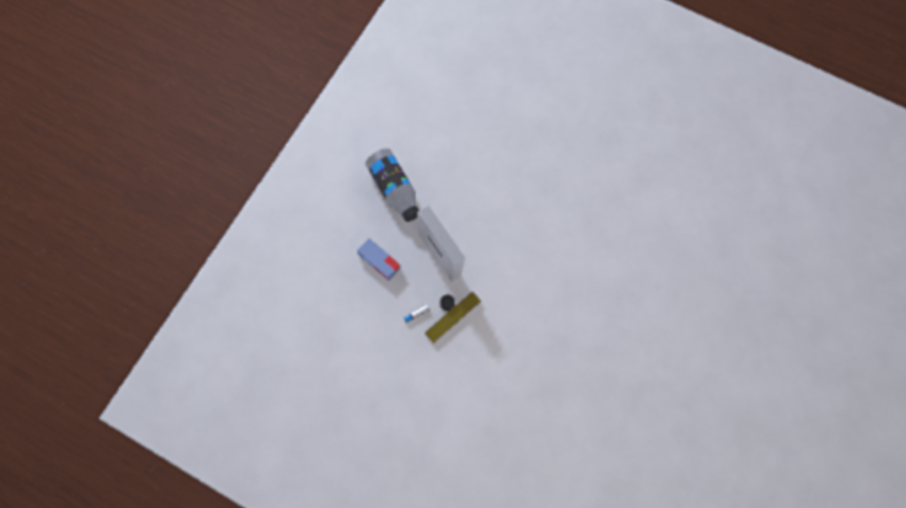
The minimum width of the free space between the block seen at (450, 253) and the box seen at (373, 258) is 5.7 cm.
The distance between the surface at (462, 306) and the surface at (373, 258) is 16.3 cm.
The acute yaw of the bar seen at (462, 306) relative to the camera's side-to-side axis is 42 degrees.
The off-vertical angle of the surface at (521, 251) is 90 degrees.
